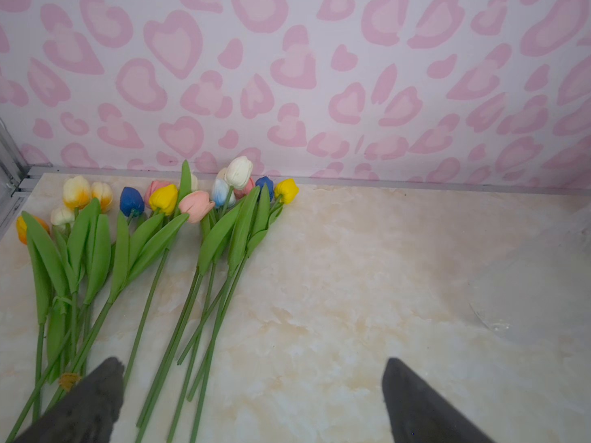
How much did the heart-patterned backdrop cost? I can't tell its price from the photo.
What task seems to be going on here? Picking up or arranging tulips
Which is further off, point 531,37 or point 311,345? Point 531,37, by depth.
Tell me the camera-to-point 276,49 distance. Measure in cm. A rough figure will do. It's 36 cm away.
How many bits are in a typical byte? Eight
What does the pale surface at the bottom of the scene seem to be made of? Marble or a marble-look material
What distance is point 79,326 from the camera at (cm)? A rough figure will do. Around 26 cm.
